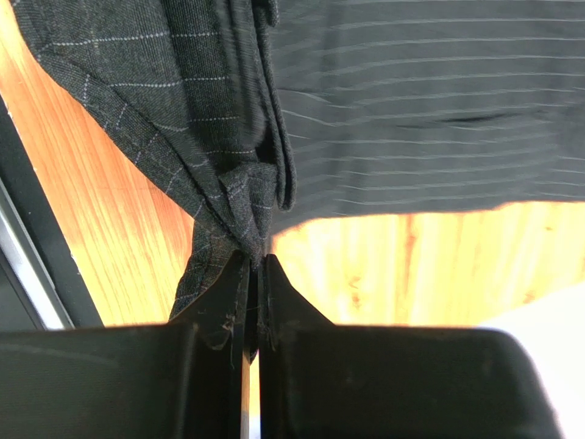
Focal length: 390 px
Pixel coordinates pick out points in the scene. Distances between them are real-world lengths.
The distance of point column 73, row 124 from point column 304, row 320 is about 18.6 centimeters.
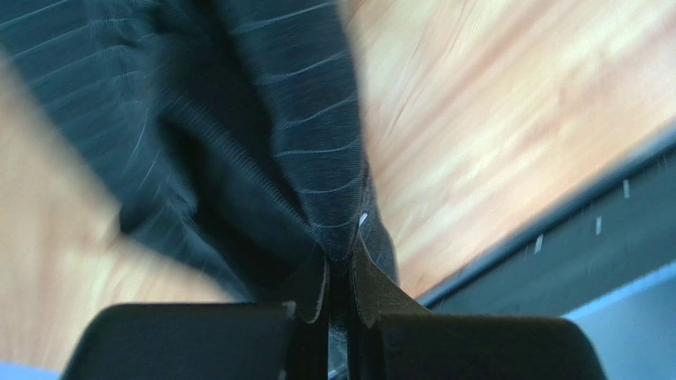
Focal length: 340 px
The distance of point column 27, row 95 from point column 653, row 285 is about 50.9 centimeters.
